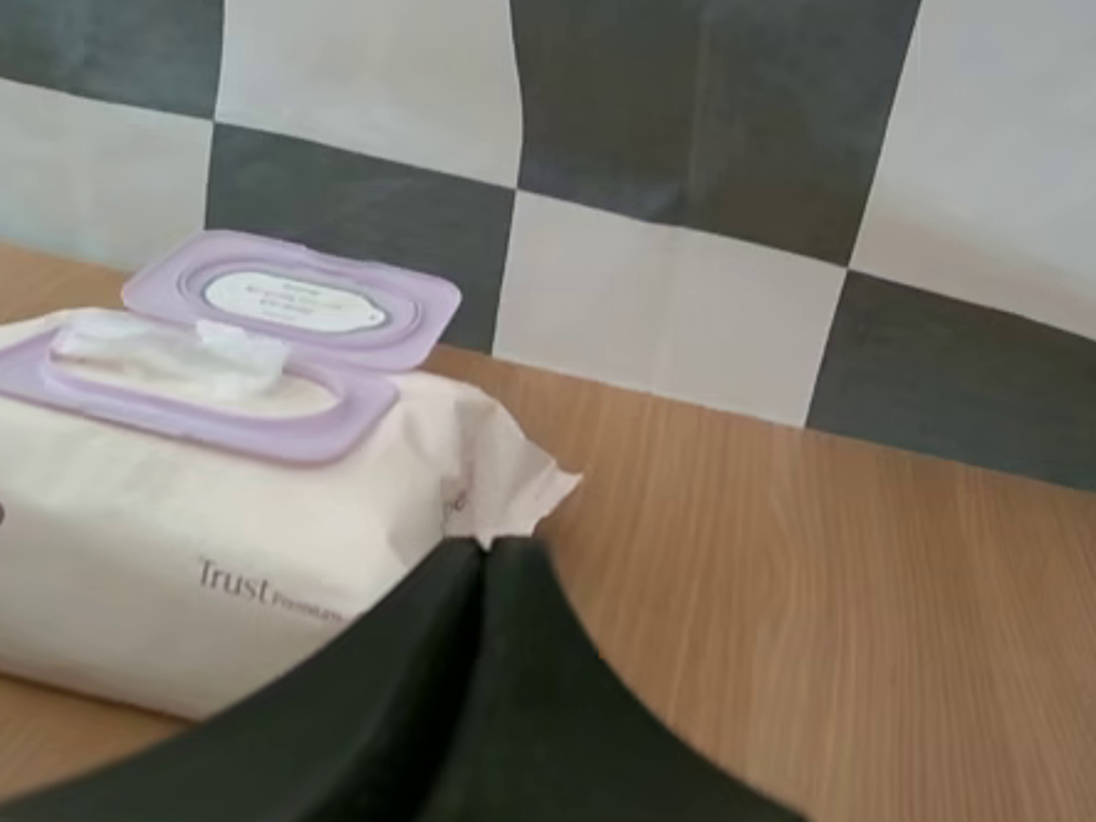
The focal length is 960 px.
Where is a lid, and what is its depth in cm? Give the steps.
Location: (355, 313)
Endpoints: (154, 265), (441, 331)
Apparent size = √((441 - 154)² + (331 - 265)²) = 294 px
True size ≈ 11.0 cm
Depth = focal length × true size / apparent size = 960 × 11.0 / 294 = 35.9 cm
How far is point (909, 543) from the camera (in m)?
0.390
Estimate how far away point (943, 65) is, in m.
0.358
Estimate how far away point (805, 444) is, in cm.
44.7
